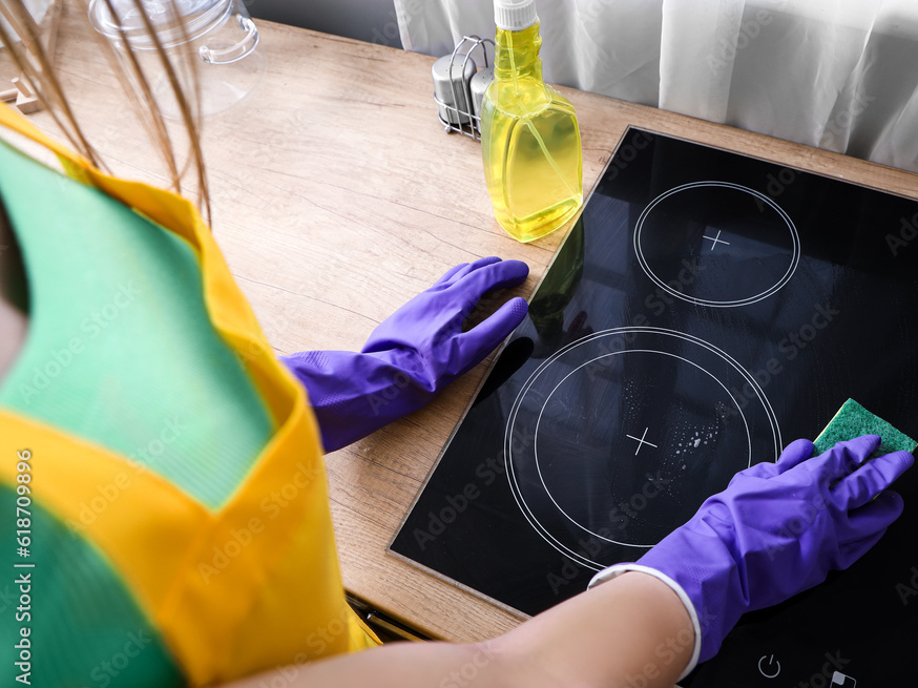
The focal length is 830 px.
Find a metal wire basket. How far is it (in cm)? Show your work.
Pixel: (459, 86)
Edge pixels: (455, 131), (465, 37)
Apparent size = sqrt((465 - 455)^2 + (131 - 37)^2) = 95 px
Real size: about 9.2 cm
Depth = focal length * real size / apparent size = 830 * 9.2 / 95 = 80.4 cm
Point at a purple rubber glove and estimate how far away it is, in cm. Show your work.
Pixel: (774, 534)
Edge pixels: (591, 584), (910, 455)
Apparent size = sqrt((910 - 591)^2 + (584 - 455)^2) = 344 px
Real size: about 24.0 cm
Depth = focal length * real size / apparent size = 830 * 24.0 / 344 = 57.9 cm
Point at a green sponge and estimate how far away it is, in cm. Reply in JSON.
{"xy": [861, 426], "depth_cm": 62.3}
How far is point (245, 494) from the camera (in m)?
0.334
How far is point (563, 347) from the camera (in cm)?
69.3
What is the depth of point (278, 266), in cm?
77.3
